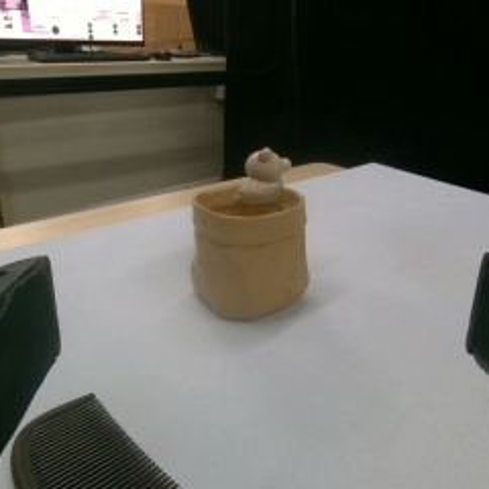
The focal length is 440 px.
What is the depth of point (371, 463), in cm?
20.2
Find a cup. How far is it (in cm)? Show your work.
Pixel: (249, 253)
Edge pixels: (195, 236), (305, 232)
Span in the image = sqrt((305 - 195)**2 + (236 - 232)**2) = 110 px
True span ~ 7.3 cm
Distance = focal length * true span / span in the image = 440 * 7.3 / 110 = 29.2 cm
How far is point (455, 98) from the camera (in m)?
0.839
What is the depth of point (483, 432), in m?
0.220
